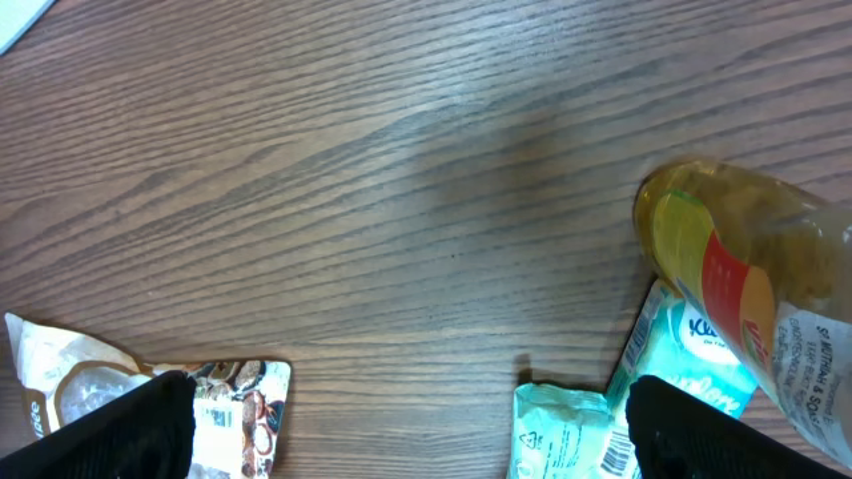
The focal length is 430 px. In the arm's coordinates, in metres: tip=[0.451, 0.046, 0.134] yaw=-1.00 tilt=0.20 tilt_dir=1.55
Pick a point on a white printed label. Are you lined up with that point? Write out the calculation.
White printed label: at (812, 357)
Where the gripper would land: (469, 223)
Error right in the image ~ 0.081 m
Error up in the image ~ 0.011 m, after correcting for the viewing angle (in raw pixels, the point is below the landing spot)
Image right, in the arm's axes = (cos(yaw), sin(yaw)) = (cos(-1.00), sin(-1.00)) = (0.540, -0.841)
Image up, in the arm's axes = (-sin(yaw), cos(yaw)) = (0.841, 0.540)
Move = error right * image right + error up * image up = 0.081 * (0.540, -0.841) + 0.011 * (0.841, 0.540) = (0.053, -0.062) m
Goal = tip + move = (0.451, 0.046) + (0.053, -0.062) = (0.504, -0.016) m
Distance to move = sqrt(0.053**2 + (-0.062)**2) = 0.082 m
Lined up (within 0.02 m)? 0.082 >= 0.02, so no
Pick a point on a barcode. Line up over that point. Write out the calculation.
Barcode: at (619, 451)
Where the gripper would land: (469, 223)
Error right in the image ~ 0.084 m
Error up in the image ~ -0.112 m
Image right, in the arm's axes = (cos(yaw), sin(yaw)) = (cos(-1.00), sin(-1.00)) = (0.540, -0.841)
Image up, in the arm's axes = (-sin(yaw), cos(yaw)) = (0.841, 0.540)
Move = error right * image right + error up * image up = 0.084 * (0.540, -0.841) + (-0.112) * (0.841, 0.540) = (-0.049, -0.131) m
Goal = tip + move = (0.451, 0.046) + (-0.049, -0.131) = (0.402, -0.085) m
Distance to move = sqrt((-0.049)**2 + (-0.131)**2) = 0.140 m
Lined up before moving (within 0.02 m)? 0.140 >= 0.02, so no
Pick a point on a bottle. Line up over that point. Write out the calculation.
Bottle: at (747, 240)
Where the gripper would land: (469, 223)
Error right in the image ~ 0.086 m
Error up in the image ~ 0.025 m, after correcting for the viewing angle (in raw pixels, the point is below the landing spot)
Image right, in the arm's axes = (cos(yaw), sin(yaw)) = (cos(-1.00), sin(-1.00)) = (0.540, -0.841)
Image up, in the arm's axes = (-sin(yaw), cos(yaw)) = (0.841, 0.540)
Move = error right * image right + error up * image up = 0.086 * (0.540, -0.841) + 0.025 * (0.841, 0.540) = (0.067, -0.059) m
Goal = tip + move = (0.451, 0.046) + (0.067, -0.059) = (0.518, -0.013) m
Distance to move = sqrt(0.067**2 + (-0.059)**2) = 0.089 m
Lined up before moving (within 0.02 m)? 0.089 >= 0.02, so no
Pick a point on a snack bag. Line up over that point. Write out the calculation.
Snack bag: at (77, 373)
Where the gripper would land: (469, 223)
Error right in the image ~ -0.286 m
Error up in the image ~ -0.131 m
Image right, in the arm's axes = (cos(yaw), sin(yaw)) = (cos(-1.00), sin(-1.00)) = (0.540, -0.841)
Image up, in the arm's axes = (-sin(yaw), cos(yaw)) = (0.841, 0.540)
Move = error right * image right + error up * image up = -0.286 * (0.540, -0.841) + (-0.131) * (0.841, 0.540) = (-0.265, 0.170) m
Goal = tip + move = (0.451, 0.046) + (-0.265, 0.170) = (0.186, 0.216) m
Distance to move = sqrt((-0.265)**2 + 0.170**2) = 0.315 m
Lined up before moving (within 0.02 m)? 0.315 >= 0.02, so no
